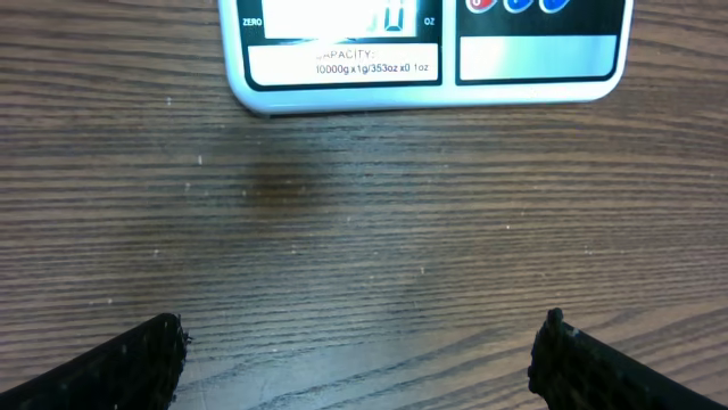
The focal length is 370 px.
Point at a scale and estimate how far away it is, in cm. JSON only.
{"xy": [324, 55], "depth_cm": 12.4}
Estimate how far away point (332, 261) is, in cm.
15.0
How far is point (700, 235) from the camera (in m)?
0.183
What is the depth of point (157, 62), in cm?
12.9
